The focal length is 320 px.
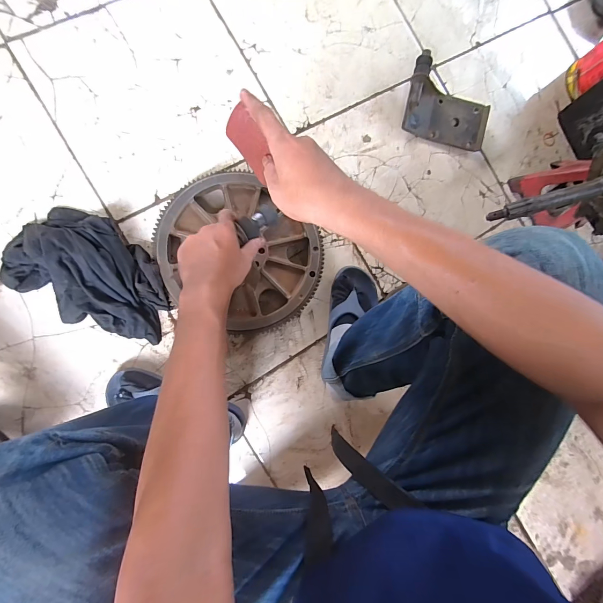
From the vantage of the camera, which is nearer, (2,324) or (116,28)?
(2,324)

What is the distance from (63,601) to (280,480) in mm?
499

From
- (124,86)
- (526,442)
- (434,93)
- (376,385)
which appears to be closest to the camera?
(526,442)

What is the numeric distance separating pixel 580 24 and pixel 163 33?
105.1 centimetres

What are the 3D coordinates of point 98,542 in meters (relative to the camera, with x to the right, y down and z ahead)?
(-0.130, 0.155, 0.207)

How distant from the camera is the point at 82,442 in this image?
0.26m

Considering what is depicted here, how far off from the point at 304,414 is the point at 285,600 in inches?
14.69

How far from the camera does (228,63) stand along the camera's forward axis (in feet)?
2.22

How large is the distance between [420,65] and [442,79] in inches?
4.22

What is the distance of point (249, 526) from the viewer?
0.30 metres

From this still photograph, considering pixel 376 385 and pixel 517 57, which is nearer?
pixel 376 385

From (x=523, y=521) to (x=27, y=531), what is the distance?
91.4cm

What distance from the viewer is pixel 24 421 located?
57.1 centimetres

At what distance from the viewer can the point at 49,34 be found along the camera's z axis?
0.62 meters

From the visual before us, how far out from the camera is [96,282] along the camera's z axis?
1.821ft

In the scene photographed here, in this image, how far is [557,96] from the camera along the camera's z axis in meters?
0.82

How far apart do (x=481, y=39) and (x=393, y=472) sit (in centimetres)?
98.9

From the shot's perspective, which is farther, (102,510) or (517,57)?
(517,57)

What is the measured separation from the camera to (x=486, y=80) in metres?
0.79

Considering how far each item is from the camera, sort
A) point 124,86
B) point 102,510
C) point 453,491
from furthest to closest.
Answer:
point 124,86 → point 453,491 → point 102,510

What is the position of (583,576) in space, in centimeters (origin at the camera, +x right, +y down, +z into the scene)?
(63.2, 61.7, 72.1)

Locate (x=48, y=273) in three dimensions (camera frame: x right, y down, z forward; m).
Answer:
(-0.436, -0.048, 0.554)

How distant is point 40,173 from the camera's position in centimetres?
60.4
